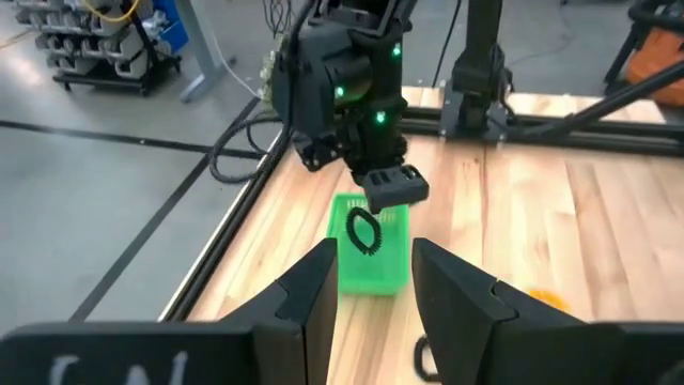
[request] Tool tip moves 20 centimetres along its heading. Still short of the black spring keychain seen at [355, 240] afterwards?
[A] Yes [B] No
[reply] A
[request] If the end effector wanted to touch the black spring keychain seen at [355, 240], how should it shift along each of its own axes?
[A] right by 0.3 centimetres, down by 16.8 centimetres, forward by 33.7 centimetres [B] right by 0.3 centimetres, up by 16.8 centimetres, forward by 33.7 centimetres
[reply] A
